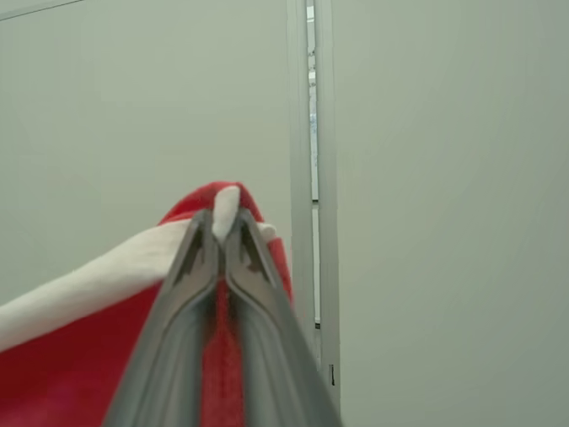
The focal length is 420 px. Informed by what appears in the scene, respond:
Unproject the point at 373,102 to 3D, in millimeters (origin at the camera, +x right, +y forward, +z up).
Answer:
(138, 678, 175)

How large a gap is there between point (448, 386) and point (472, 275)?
0.530ft

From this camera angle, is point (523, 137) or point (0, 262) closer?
point (523, 137)

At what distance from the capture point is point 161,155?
2.393 ft

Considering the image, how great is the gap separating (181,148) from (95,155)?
0.595ft

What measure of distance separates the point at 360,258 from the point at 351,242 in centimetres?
2.7

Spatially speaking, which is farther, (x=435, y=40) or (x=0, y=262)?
(x=0, y=262)

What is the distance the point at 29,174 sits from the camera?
0.772m

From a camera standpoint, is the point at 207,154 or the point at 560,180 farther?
the point at 207,154

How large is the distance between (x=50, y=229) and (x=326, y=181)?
541 mm

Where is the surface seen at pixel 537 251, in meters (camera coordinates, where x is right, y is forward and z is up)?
(0.344, 0.642, -0.051)

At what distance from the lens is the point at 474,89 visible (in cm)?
65.1

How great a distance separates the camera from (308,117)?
692mm

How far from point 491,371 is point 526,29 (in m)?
0.487

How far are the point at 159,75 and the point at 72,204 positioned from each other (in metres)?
0.304

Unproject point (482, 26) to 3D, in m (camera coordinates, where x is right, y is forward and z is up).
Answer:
(0.289, 0.648, 0.276)

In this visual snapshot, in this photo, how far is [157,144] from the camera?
0.731 m

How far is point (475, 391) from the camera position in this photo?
25.37 inches

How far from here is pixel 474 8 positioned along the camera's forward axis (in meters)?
0.650

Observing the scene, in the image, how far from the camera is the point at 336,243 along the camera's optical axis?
0.689 meters

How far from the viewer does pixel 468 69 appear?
2.140 feet
